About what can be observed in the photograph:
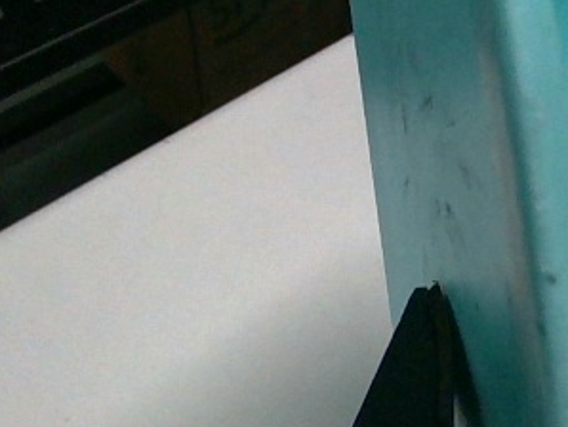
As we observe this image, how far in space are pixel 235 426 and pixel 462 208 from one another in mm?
272

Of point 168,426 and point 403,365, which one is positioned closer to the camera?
point 403,365

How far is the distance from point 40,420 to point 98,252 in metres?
0.080

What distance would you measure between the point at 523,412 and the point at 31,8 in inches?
25.52

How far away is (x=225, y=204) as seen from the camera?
1.293 feet

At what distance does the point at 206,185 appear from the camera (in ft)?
1.328

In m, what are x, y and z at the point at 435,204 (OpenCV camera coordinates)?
(0.018, -0.001, 0.091)

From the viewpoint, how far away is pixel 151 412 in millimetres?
339

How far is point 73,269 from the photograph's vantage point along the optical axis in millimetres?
381

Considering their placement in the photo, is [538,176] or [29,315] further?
[29,315]

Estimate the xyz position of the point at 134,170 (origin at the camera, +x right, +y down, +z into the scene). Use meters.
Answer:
(-0.079, -0.024, 0.428)

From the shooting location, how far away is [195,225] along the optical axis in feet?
1.271

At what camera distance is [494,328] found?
69mm

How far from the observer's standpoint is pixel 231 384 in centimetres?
34.2

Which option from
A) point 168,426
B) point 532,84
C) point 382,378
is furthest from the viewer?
point 168,426

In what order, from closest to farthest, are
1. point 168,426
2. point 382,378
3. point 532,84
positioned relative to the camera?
point 532,84 < point 382,378 < point 168,426

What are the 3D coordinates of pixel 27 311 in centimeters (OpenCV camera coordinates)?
(-11.4, 4.4, 37.0)

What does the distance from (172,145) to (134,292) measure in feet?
0.341

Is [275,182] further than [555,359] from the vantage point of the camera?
Yes

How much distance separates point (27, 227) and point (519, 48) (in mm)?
382

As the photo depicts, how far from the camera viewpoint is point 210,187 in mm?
403

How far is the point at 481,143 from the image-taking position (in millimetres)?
64

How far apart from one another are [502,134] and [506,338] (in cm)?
1.9
